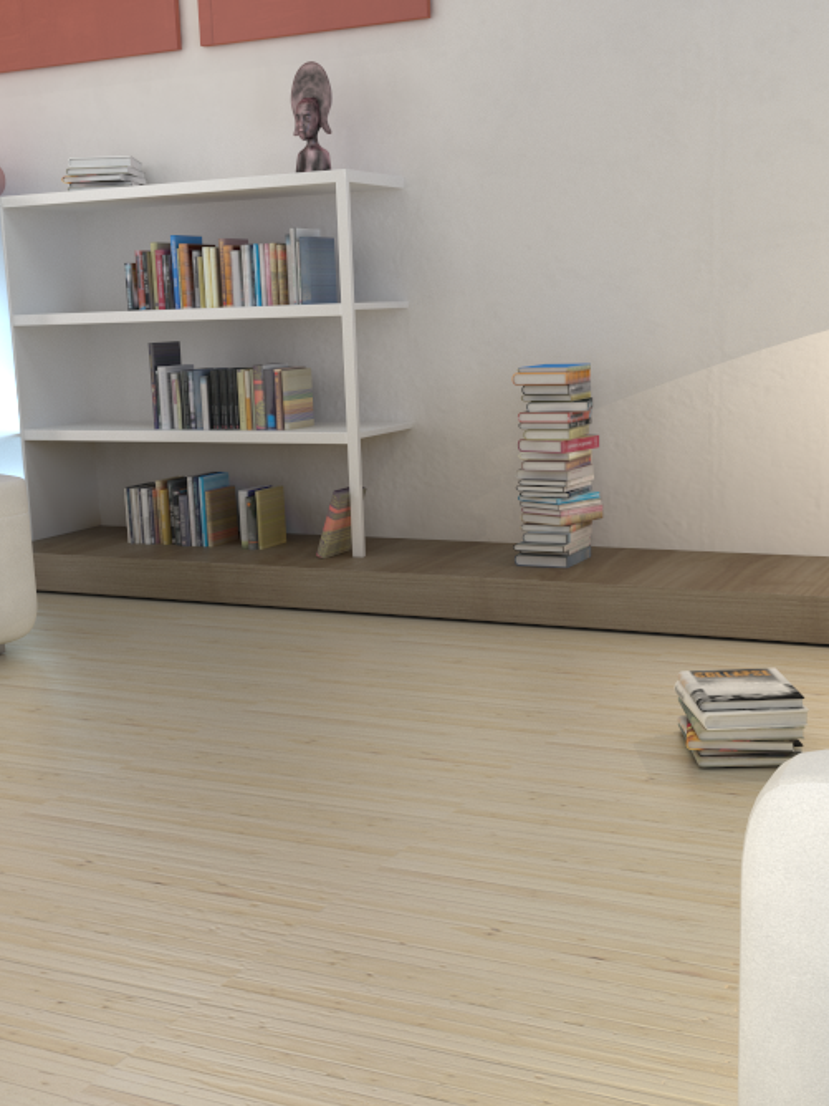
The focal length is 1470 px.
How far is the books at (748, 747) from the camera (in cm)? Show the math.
Edges: (683, 741), (802, 749)
Physical size ≈ 29.1 cm
Apparent size = √((802 − 683)² + (749 − 741)²) = 119 px
Distance from the camera = focal length × physical size ÷ apparent size = 1470 × 29.1 ÷ 119 = 359.5 cm
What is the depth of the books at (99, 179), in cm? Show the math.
Edges: (62, 180), (147, 181)
Physical size ≈ 34.2 cm
Apparent size = √((147 − 62)² + (181 − 180)²) = 85 px
Distance from the camera = focal length × physical size ÷ apparent size = 1470 × 34.2 ÷ 85 = 591.5 cm
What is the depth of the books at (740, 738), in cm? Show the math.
Edges: (678, 725), (803, 741)
Physical size ≈ 30.5 cm
Apparent size = √((803 − 678)² + (741 − 725)²) = 126 px
Distance from the camera = focal length × physical size ÷ apparent size = 1470 × 30.5 ÷ 126 = 355.8 cm
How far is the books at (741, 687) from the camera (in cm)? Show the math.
Edges: (684, 692), (796, 688)
Physical size ≈ 27.1 cm
Apparent size = √((796 − 684)² + (692 − 688)²) = 112 px
Distance from the camera = focal length × physical size ÷ apparent size = 1470 × 27.1 ÷ 112 = 355.7 cm
